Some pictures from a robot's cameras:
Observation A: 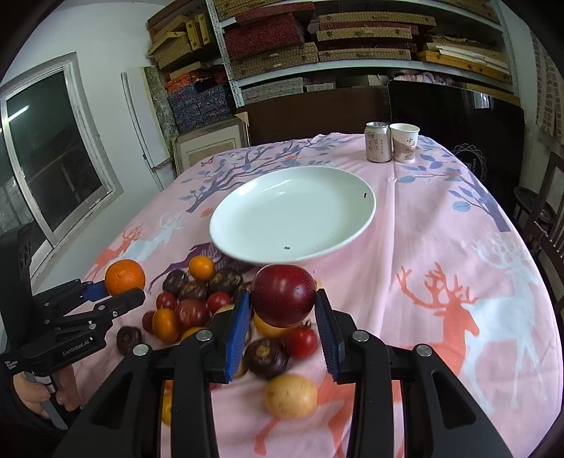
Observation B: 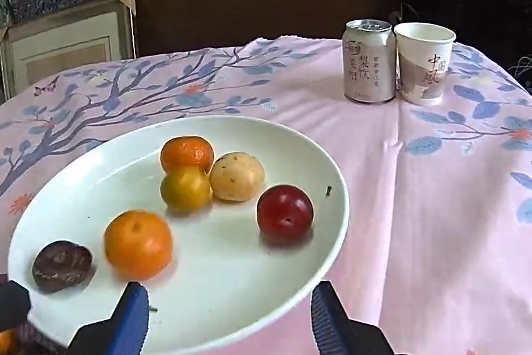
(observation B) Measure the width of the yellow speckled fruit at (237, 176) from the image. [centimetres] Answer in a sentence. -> It measures about 4.4 centimeters.
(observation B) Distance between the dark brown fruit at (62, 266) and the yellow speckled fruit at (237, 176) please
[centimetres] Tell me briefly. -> ~14.5 centimeters
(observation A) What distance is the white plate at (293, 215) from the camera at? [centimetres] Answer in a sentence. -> The white plate at (293, 215) sits about 34.8 centimeters away.
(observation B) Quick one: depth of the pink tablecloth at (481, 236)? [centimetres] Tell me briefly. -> 22.8 centimeters.
